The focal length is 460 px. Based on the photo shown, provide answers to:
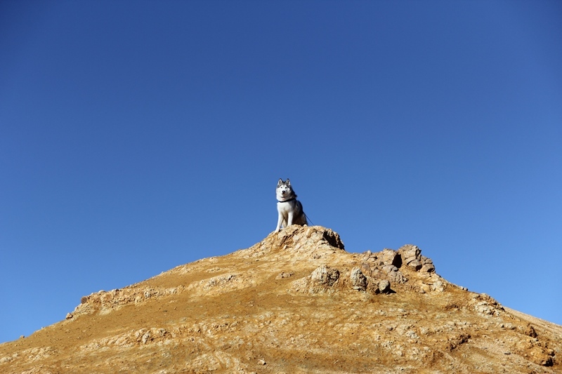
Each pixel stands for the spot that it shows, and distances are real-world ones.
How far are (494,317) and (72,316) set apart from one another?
24.7 m

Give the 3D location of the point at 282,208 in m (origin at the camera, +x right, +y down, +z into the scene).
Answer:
(0.13, 1.58, 34.22)

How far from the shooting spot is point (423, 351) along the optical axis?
769 inches

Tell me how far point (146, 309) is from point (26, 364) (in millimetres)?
6550

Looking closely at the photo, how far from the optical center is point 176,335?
22516 mm

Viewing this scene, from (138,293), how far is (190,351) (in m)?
9.29

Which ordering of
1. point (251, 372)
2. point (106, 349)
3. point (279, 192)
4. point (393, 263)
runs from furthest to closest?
point (279, 192)
point (393, 263)
point (106, 349)
point (251, 372)

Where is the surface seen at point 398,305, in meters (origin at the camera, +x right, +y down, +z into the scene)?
(5.98, 6.03, 23.11)

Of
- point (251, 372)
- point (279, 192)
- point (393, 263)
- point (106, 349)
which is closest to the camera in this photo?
point (251, 372)

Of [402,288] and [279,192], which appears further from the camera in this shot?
[279,192]

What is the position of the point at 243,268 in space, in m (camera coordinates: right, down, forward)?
(-2.44, 5.29, 29.56)

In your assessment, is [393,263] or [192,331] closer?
[192,331]

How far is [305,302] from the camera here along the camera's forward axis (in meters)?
23.7

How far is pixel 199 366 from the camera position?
1956 cm

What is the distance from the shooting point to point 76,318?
93.8ft

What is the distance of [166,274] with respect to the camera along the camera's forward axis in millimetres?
33406

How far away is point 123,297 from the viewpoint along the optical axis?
29.0 meters

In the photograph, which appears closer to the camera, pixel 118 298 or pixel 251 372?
pixel 251 372

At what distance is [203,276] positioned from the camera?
2952cm

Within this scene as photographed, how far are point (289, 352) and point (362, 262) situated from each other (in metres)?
8.60

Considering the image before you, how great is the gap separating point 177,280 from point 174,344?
8639 mm

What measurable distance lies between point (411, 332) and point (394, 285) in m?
4.42

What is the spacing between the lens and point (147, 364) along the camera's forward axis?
20.3 m
